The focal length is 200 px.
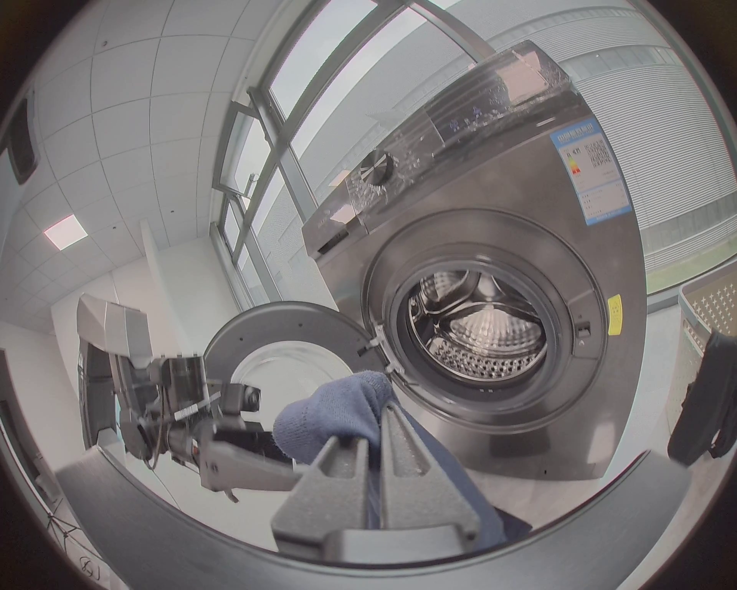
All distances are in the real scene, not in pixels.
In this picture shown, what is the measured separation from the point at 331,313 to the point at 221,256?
4.104 meters

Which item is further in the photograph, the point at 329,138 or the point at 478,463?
the point at 329,138

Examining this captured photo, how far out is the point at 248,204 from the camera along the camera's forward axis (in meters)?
2.247

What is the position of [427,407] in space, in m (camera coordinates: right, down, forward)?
(0.145, 0.283, 0.447)

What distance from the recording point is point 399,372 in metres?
0.472

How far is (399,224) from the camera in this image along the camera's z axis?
0.311 m

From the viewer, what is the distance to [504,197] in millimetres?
199

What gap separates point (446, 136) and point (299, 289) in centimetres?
216.2

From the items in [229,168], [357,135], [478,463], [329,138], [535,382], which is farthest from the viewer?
[229,168]

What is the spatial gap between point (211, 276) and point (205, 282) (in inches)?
6.90

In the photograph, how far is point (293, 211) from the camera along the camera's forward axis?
1.709 metres

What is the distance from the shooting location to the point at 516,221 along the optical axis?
0.205 m

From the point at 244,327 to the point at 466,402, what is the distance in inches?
19.24

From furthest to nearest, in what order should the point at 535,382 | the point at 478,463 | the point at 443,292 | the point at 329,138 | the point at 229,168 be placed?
the point at 229,168 → the point at 329,138 → the point at 443,292 → the point at 478,463 → the point at 535,382

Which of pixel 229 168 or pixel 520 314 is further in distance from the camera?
pixel 229 168

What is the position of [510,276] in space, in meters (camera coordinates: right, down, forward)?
(0.191, -0.024, 0.235)

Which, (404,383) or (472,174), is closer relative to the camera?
(472,174)

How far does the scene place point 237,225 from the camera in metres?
2.522

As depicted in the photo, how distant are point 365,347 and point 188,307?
405.8 centimetres

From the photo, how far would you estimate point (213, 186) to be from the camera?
2215 mm

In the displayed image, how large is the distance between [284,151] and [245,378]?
5.995 ft

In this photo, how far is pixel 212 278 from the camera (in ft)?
10.526

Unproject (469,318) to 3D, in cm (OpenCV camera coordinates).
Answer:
(32.6, 7.7, 60.7)
